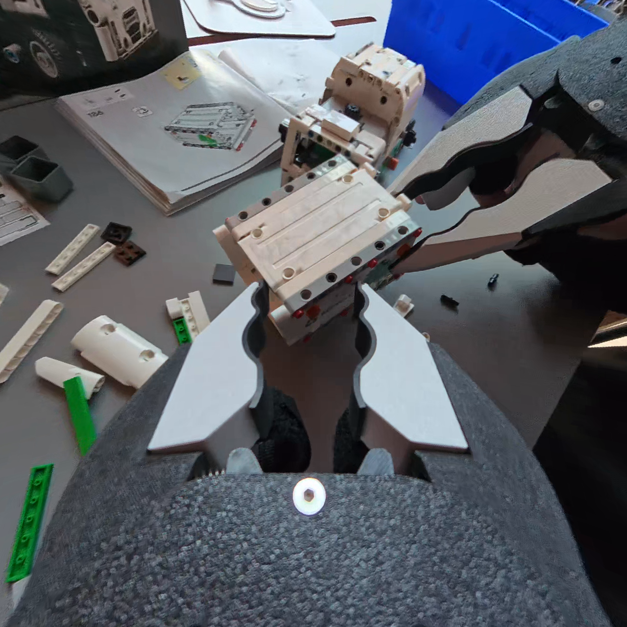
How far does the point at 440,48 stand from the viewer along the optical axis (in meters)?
0.397

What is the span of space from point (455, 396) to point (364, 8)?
766 mm

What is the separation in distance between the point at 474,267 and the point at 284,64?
1.209 feet

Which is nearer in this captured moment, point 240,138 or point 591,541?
point 591,541

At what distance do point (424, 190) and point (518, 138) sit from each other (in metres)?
0.049

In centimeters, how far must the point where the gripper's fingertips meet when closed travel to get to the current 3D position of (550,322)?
25.6

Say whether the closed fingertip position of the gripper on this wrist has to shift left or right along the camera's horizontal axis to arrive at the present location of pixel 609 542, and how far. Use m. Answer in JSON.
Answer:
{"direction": "right", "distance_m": 0.163}

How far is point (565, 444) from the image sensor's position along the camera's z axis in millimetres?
193

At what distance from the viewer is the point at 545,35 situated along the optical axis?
12.30 inches

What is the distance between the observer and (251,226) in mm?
148

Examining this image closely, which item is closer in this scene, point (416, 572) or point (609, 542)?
point (416, 572)

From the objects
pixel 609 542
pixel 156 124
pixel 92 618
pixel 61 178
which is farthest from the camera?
pixel 156 124

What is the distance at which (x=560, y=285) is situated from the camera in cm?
28.2

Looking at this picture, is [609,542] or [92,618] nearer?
[92,618]

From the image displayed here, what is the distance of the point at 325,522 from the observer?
0.152 feet

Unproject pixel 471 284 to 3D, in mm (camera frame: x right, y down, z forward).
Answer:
(157, -29, 261)

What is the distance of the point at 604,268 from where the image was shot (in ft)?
0.781

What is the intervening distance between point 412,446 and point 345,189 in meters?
0.142

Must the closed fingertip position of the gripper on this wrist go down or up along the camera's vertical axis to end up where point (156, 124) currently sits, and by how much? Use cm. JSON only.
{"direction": "up", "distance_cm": 17.8}

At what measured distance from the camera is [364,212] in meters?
0.151

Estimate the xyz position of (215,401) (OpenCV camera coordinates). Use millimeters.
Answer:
(-27, 24, 72)

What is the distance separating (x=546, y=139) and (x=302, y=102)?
0.283 metres

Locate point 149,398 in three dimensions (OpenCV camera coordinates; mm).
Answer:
(-46, 24, 73)

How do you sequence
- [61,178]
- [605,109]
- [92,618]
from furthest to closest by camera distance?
[61,178]
[605,109]
[92,618]

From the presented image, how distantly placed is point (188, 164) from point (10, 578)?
298 millimetres

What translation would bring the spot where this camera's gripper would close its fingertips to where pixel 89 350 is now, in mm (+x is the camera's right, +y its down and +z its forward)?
(-141, 38, 13)

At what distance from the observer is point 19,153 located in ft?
0.709
